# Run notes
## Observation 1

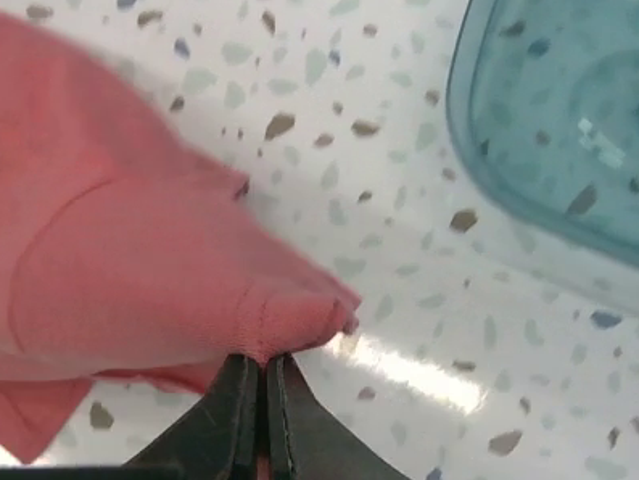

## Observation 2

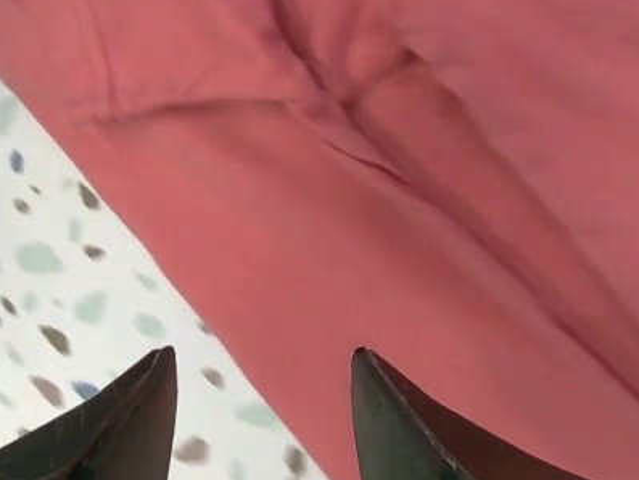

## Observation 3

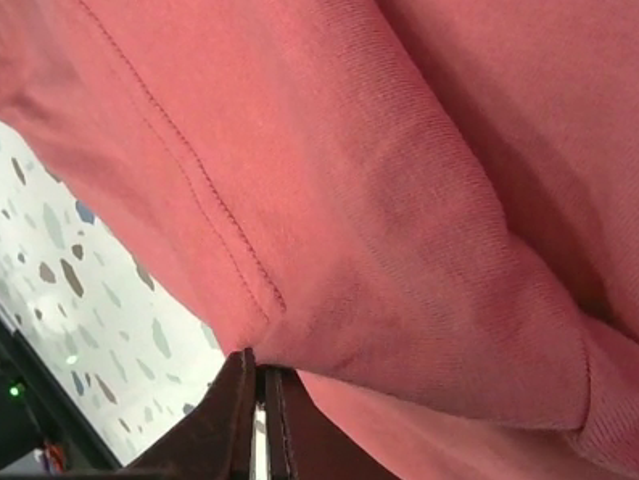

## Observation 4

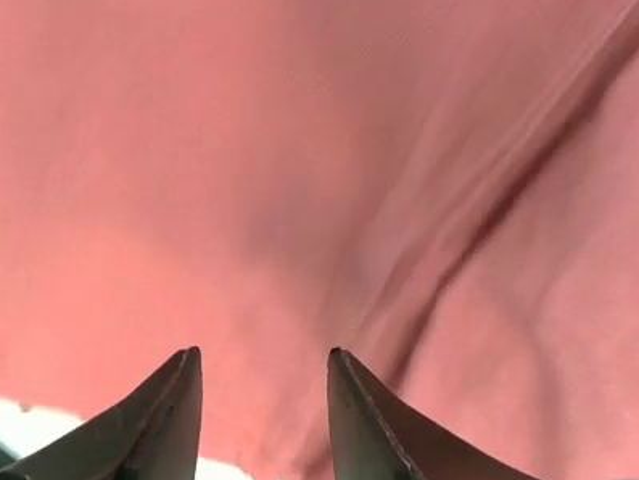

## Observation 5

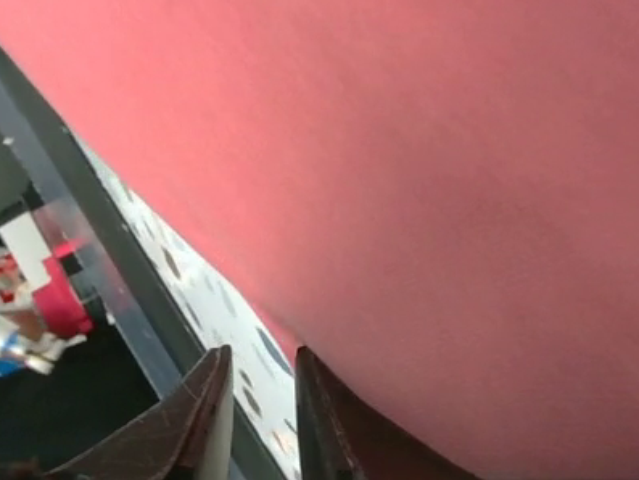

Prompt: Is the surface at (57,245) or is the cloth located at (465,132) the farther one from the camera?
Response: The surface at (57,245).

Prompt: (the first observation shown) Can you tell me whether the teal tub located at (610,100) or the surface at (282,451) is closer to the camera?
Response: The surface at (282,451).

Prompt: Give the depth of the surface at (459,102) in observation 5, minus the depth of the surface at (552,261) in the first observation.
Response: -14.2 inches.

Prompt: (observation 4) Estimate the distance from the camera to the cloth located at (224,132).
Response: 6.5 inches.

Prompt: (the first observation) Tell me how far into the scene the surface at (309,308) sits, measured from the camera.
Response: 5.5 inches.

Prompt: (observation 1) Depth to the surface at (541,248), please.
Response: 17.0 inches.

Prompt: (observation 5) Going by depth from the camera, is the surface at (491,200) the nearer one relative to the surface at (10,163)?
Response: Yes.

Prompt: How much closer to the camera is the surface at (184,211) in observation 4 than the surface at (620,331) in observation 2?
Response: 1.4 inches.

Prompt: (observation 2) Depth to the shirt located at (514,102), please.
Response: 8.5 inches.

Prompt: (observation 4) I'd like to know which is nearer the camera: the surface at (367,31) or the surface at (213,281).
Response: The surface at (367,31).

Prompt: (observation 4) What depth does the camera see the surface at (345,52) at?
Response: 5.9 inches.

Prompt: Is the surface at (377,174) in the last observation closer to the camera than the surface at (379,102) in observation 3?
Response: Yes.

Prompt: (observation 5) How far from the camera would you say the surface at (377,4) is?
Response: 2.8 inches.

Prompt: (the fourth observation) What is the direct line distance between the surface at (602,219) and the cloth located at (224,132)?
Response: 4.0 inches.

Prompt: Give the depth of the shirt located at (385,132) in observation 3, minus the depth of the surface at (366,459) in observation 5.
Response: 1.1 inches.

